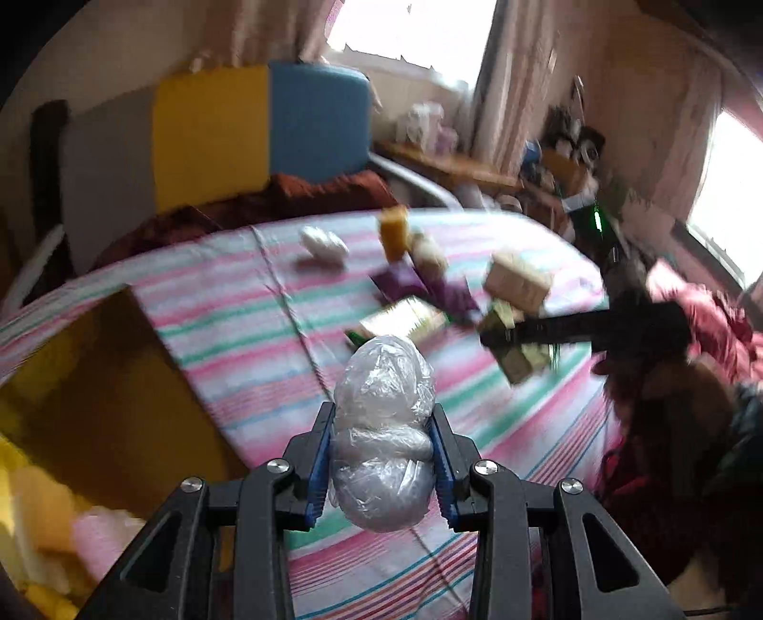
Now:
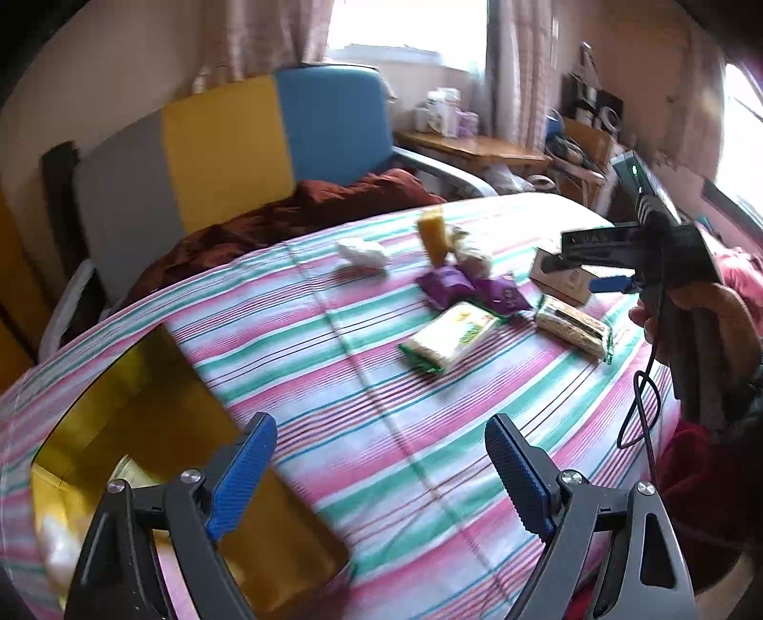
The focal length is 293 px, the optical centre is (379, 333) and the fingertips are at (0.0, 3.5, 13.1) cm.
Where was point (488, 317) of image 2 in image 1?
[436, 315]
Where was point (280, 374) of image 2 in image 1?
[231, 346]
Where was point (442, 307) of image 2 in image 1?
[394, 302]
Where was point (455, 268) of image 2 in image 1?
[411, 269]
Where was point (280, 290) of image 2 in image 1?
[241, 269]
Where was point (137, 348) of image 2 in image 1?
[96, 312]
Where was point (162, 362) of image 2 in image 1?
[119, 327]
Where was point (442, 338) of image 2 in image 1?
[390, 329]
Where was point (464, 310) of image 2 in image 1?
[415, 305]
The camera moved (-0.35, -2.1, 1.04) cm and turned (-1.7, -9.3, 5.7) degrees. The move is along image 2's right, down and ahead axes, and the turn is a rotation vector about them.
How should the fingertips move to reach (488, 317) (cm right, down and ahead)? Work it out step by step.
Same point in image 1: (436, 315)
Lens distortion: small
With the camera's turn undone = (436, 315) rotated by (1.7, 9.3, -5.7) degrees = (485, 297)
Shift in y = 297 - 317 = -20 px
Pixels from centre = 297 - 333 = -36 px
Depth = (focal length * move down - pixels from centre * move ahead) / shift = (293 * (-2.1) - (-36) * 1.04) / (-20) = (-615.3 - (-37.44)) / (-20) = -577.86 / (-20) = 28.9 cm
Right of the camera: about 11.2 cm
Down from the camera: about -1.6 cm
Offset = (right, down, depth) - fingertips = (11.2, -1.6, 28.9) - (0.0, 3.5, 13.1) = (11.2, -5.1, 15.8) cm
Between the fingers? no
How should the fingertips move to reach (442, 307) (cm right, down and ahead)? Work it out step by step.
Same point in image 1: (394, 302)
Lens distortion: small
With the camera's turn undone = (394, 302) rotated by (1.7, 9.3, -5.7) degrees = (439, 289)
Shift in y = 289 - 307 = -18 px
Pixels from centre = 289 - 333 = -44 px
Depth = (focal length * move down - pixels from centre * move ahead) / shift = (293 * (-2.1) - (-44) * 1.04) / (-18) = (-615.3 - (-45.76)) / (-18) = -569.54 / (-18) = 31.6 cm
Right of the camera = (x - centre x) * depth / focal length = (442 - 379) * 31.6 / 293 = 6.8 cm
Down from the camera = (y - centre y) * depth / focal length = (307 - 333) * 31.6 / 293 = -2.8 cm
Offset = (right, down, depth) - fingertips = (6.8, -2.8, 31.6) - (0.0, 3.5, 13.1) = (6.8, -6.3, 18.5) cm
Between the fingers? no
